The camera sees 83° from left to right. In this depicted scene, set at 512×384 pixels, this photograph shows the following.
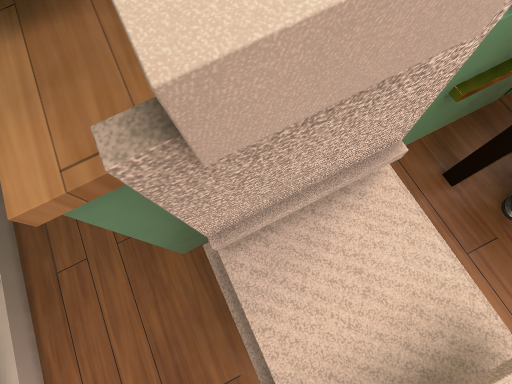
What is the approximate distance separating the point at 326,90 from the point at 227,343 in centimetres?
103.2

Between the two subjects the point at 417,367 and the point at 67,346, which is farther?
the point at 67,346

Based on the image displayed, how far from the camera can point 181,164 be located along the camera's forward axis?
23.2cm

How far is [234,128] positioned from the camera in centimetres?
18.4

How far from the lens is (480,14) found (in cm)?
19.9

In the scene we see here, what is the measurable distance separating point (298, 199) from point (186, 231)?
475 millimetres

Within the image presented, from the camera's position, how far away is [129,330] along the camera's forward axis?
1061 mm

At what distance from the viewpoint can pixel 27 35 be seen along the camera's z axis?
0.495 meters

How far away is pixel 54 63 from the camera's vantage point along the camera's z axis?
47.0 cm

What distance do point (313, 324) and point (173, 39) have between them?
501 millimetres

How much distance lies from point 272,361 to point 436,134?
113.2 centimetres

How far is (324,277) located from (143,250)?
0.848 metres

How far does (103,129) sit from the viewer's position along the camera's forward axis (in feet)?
0.674

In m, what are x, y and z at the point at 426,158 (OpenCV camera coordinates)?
(0.688, -0.135, 1.165)

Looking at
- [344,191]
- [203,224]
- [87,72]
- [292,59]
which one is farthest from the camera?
[344,191]

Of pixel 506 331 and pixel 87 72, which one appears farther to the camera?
pixel 506 331

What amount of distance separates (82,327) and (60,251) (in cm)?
31.9

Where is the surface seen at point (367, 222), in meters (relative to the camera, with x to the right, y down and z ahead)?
(0.214, 0.058, 0.554)

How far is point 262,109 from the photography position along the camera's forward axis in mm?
180

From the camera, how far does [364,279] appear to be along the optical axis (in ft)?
1.715

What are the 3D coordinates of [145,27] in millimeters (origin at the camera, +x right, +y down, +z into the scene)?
(-53, -78, 137)

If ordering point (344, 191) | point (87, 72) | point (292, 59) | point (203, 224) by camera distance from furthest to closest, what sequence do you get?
point (344, 191), point (87, 72), point (203, 224), point (292, 59)

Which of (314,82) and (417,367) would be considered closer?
(314,82)
